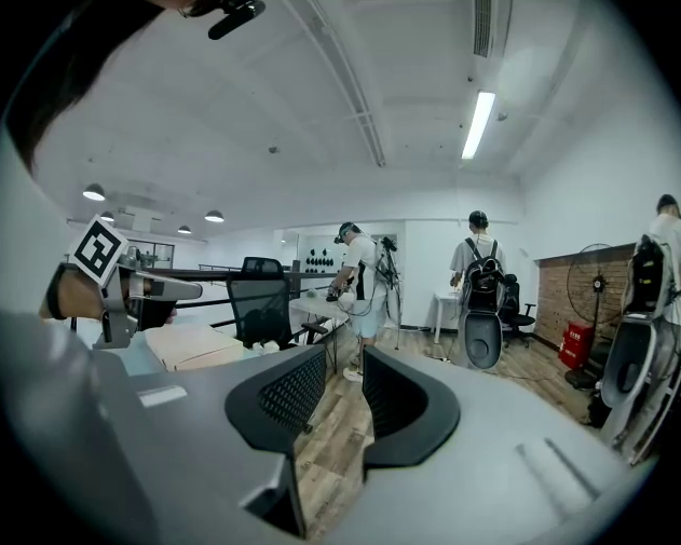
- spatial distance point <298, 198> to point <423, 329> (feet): 13.2
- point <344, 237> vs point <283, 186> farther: point <283, 186>
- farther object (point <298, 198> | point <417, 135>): point <298, 198>
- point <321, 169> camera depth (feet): 11.6
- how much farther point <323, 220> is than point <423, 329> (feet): 2.4
